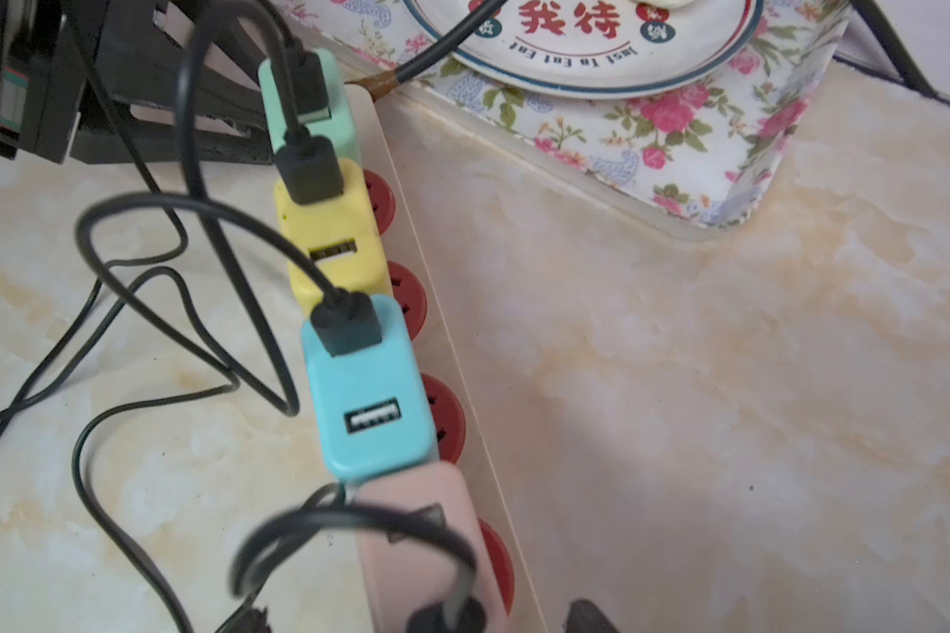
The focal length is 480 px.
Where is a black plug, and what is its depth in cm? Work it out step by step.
Pixel: (347, 323)
Opposite edges: (334, 292), (356, 350)
Apparent size = √((356 − 334)² + (350 − 292)²) = 62 px
Real size ≈ 1.3 cm
Depth = focal length × real size ÷ apparent size = 480 × 1.3 ÷ 62 = 10.1 cm
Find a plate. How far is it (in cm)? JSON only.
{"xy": [570, 42], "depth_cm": 26.5}
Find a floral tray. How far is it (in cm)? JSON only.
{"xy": [688, 149], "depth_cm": 24.2}
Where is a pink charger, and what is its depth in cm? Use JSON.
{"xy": [408, 572], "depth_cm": 9.3}
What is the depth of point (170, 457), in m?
0.185
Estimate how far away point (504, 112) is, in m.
0.252
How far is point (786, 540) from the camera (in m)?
0.173
